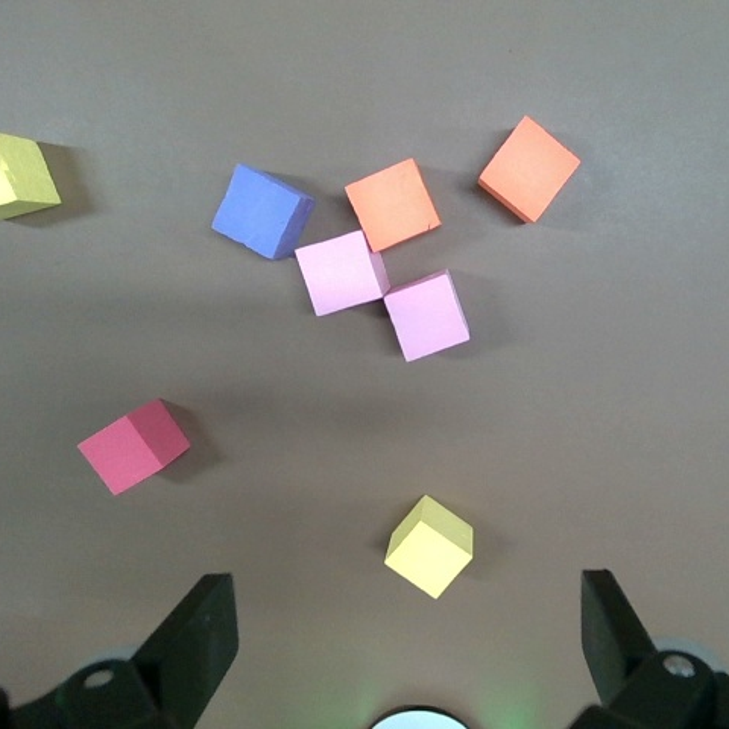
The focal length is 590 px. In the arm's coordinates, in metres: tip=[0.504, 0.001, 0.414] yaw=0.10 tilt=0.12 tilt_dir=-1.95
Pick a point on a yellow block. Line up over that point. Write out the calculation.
Yellow block: pixel (430, 550)
Spot straight below the gripper: (454, 345)
Error right in the picture: about -0.025 m
Error up in the picture: about -0.199 m
Picture right, in the arm's axes = (cos(yaw), sin(yaw)) = (cos(0.10), sin(0.10)) = (0.995, 0.100)
Picture up, in the arm's axes = (-sin(yaw), cos(yaw)) = (-0.100, 0.995)
Move = error right * picture right + error up * picture up = -0.025 * (0.995, 0.100) + (-0.199) * (-0.100, 0.995) = (-0.005, -0.201) m
Goal = tip + move = (0.504, 0.001) + (-0.005, -0.201) = (0.499, -0.200) m
Distance to move = sqrt((-0.005)^2 + (-0.201)^2) = 0.201 m
Already lined up (within 0.02 m)? 0.201 >= 0.02, so no
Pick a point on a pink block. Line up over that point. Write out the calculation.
Pink block: pixel (422, 307)
Spot straight below the gripper: (454, 345)
Error right in the picture: about -0.027 m
Error up in the picture: about 0.034 m
Picture right, in the arm's axes = (cos(yaw), sin(yaw)) = (cos(0.10), sin(0.10)) = (0.995, 0.100)
Picture up, in the arm's axes = (-sin(yaw), cos(yaw)) = (-0.100, 0.995)
Move = error right * picture right + error up * picture up = -0.027 * (0.995, 0.100) + 0.034 * (-0.100, 0.995) = (-0.030, 0.031) m
Goal = tip + move = (0.504, 0.001) + (-0.030, 0.031) = (0.474, 0.032) m
Distance to move = sqrt((-0.030)^2 + 0.031^2) = 0.043 m
Already lined up (within 0.02 m)? 0.043 >= 0.02, so no
